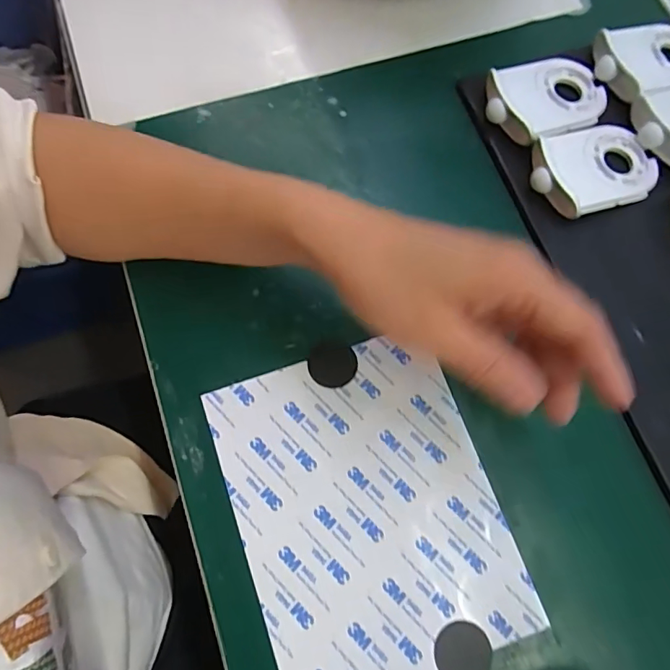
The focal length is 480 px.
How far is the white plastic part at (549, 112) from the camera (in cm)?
33.0
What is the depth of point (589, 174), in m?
0.311
